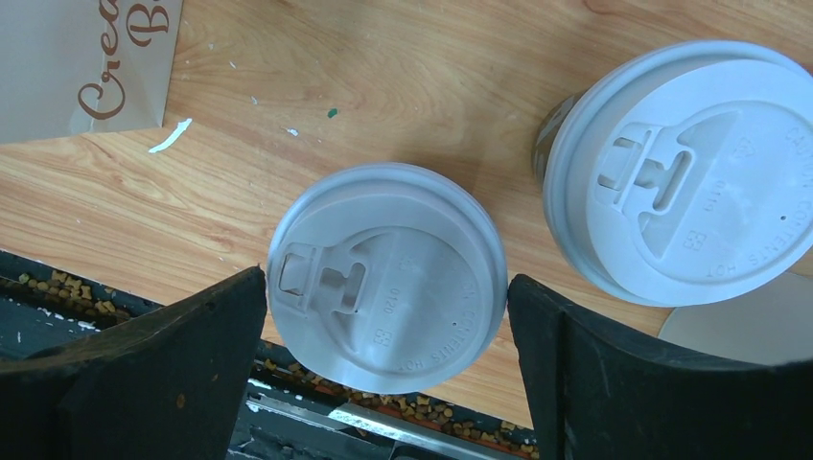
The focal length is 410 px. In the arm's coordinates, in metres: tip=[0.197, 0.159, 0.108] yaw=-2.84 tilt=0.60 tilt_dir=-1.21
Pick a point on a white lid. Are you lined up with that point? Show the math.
White lid: at (387, 275)
Spot straight below the gripper: (386, 277)
Offset right in the image ≈ 0.001 m
Offset up in the image ≈ 0.004 m
Image right, in the arm's axes = (cos(yaw), sin(yaw)) = (cos(-2.84), sin(-2.84)) = (-0.955, -0.297)
Image up, in the arm's axes = (-sin(yaw), cos(yaw)) = (0.297, -0.955)
Move = offset right × image right + offset up × image up = 0.001 × (-0.955, -0.297) + 0.004 × (0.297, -0.955) = (0.000, -0.004) m
Goal = tip + move = (0.197, 0.159) + (0.000, -0.004) = (0.197, 0.155) m
Distance to move = √(0.000² + (-0.004)²) = 0.004 m
Lined up (within 0.02 m)? 0.004 < 0.02, so yes
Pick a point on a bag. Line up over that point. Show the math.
Bag: at (85, 48)
Spot straight below the gripper: (386, 277)
Offset right in the image ≈ -0.119 m
Offset up in the image ≈ 0.084 m
Image right, in the arm's axes = (cos(yaw), sin(yaw)) = (cos(-2.84), sin(-2.84)) = (-0.955, -0.297)
Image up, in the arm's axes = (-sin(yaw), cos(yaw)) = (0.297, -0.955)
Move = offset right × image right + offset up × image up = -0.119 × (-0.955, -0.297) + 0.084 × (0.297, -0.955) = (0.139, -0.045) m
Goal = tip + move = (0.197, 0.159) + (0.139, -0.045) = (0.336, 0.114) m
Distance to move = √(0.139² + (-0.045)²) = 0.146 m
Already lined up (within 0.02 m)? 0.146 ≥ 0.02, so no
